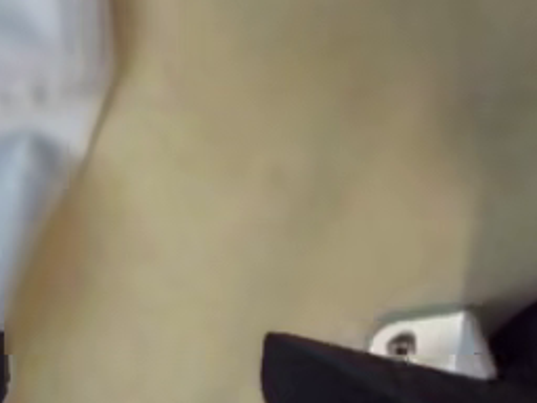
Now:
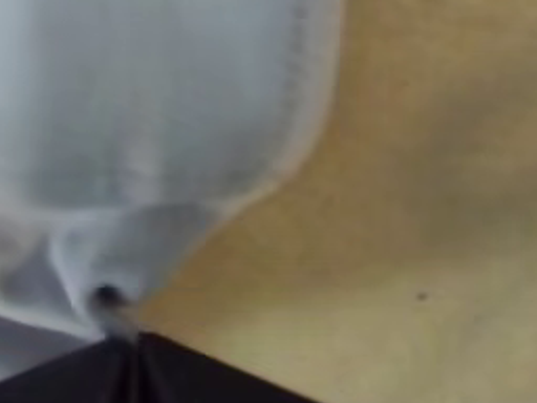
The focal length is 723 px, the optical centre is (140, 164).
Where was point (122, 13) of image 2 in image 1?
out of view
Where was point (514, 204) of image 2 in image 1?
[322, 82]
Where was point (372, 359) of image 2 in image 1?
[255, 243]
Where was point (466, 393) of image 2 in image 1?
[360, 272]
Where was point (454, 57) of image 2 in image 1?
out of view
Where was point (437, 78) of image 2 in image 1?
out of view
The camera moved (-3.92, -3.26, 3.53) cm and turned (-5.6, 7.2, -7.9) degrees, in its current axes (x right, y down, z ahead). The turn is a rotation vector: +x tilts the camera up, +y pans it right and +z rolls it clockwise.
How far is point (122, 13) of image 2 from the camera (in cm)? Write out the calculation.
In image 1: out of view, so can't triangulate
Estimated depth ≈ 8.8 cm
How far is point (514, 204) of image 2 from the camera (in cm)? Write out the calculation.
In image 1: (322, 82)
Lens distortion: too large to triangulate
Estimated depth ≈ 10.5 cm
